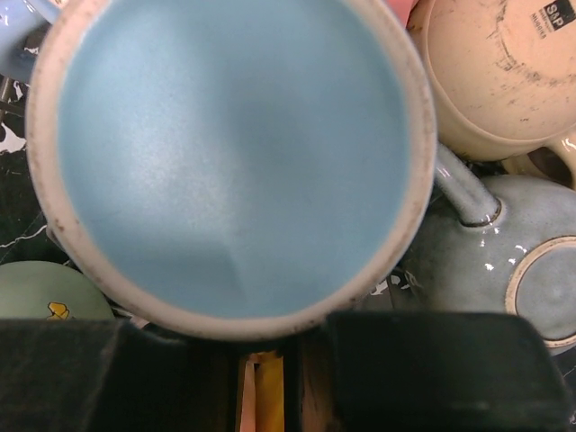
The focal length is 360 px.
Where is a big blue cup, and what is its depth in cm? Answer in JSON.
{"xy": [230, 153], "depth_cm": 7.0}
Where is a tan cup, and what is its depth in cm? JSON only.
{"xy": [499, 58], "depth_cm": 14.2}
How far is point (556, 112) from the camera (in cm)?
15.0
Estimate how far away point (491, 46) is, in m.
0.141
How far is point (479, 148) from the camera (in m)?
0.172
